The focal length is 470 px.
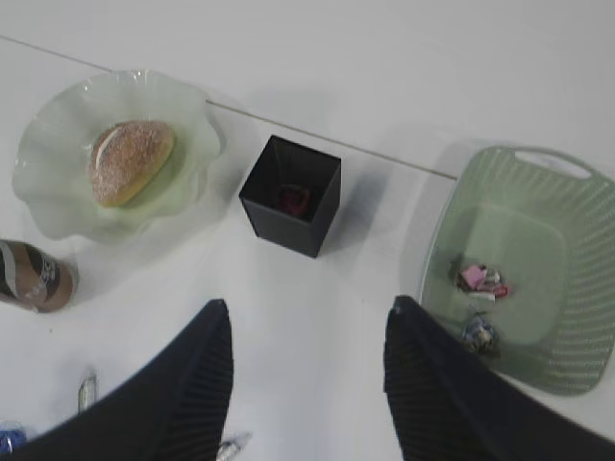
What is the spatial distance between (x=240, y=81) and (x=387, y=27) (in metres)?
0.21

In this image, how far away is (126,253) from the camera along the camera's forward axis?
20.44 inches

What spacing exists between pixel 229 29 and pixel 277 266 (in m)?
0.35

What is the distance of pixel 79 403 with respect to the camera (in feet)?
1.49

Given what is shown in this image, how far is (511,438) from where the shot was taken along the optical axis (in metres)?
0.06

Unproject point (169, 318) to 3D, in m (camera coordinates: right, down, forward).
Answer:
(-0.144, 0.109, 0.487)

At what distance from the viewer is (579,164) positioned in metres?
0.43

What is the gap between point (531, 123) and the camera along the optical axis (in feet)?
1.82

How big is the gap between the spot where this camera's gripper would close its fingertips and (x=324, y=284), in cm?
37.4

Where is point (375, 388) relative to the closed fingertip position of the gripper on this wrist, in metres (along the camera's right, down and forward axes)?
(0.063, 0.141, 0.327)

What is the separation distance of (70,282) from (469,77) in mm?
514

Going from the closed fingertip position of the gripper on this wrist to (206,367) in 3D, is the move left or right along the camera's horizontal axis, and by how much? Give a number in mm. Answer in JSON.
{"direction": "left", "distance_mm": 19}

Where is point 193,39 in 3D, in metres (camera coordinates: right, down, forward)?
(-0.157, -0.233, 0.642)

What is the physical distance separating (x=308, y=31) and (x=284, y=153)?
254mm

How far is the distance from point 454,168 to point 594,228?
0.494 feet

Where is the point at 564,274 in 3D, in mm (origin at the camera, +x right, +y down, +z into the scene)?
(257, 63, 480)

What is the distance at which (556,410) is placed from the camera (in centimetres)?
43.4

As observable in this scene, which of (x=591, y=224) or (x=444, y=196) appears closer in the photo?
(x=591, y=224)

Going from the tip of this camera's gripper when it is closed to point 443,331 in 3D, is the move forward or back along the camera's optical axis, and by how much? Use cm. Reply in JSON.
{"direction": "back", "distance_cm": 2.2}

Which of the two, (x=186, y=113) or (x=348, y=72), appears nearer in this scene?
(x=186, y=113)

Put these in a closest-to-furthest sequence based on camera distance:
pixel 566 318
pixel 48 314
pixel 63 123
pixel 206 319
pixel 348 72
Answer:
1. pixel 206 319
2. pixel 566 318
3. pixel 48 314
4. pixel 63 123
5. pixel 348 72

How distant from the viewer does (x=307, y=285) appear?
0.49 meters

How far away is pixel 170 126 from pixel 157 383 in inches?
20.72

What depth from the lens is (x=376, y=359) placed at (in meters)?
0.46

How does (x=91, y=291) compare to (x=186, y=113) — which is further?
(x=186, y=113)

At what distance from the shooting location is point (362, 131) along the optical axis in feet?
1.86

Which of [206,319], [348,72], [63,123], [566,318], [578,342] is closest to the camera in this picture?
[206,319]
